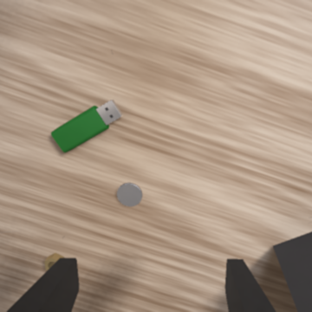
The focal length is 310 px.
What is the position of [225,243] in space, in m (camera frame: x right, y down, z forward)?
(0.052, 0.065, 0.229)

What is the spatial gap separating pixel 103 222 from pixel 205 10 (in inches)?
6.26

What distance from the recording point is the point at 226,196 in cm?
21.6

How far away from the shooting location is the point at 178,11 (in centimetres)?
18.2

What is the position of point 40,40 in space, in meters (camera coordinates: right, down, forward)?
(-0.070, -0.070, 0.198)

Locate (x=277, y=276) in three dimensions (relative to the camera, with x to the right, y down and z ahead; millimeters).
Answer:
(93, 92, 233)

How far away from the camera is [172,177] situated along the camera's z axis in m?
0.217

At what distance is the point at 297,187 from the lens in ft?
0.682

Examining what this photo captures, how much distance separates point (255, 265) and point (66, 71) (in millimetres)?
191

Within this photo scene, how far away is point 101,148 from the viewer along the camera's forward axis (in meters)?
0.216

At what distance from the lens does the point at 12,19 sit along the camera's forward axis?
0.196 meters

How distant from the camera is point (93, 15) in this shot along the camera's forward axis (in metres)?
0.189

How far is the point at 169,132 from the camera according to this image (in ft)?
0.678

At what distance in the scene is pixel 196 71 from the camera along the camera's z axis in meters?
0.192
